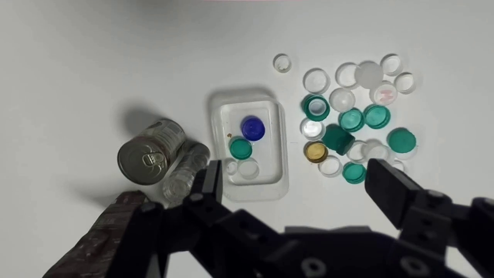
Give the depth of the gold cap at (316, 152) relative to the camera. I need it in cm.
47.3
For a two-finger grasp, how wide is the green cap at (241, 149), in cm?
4.2
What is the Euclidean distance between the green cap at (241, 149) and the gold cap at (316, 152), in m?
0.134
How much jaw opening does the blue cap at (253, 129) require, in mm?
41
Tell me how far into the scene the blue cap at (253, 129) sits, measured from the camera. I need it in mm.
461
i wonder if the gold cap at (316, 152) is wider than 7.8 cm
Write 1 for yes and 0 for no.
0
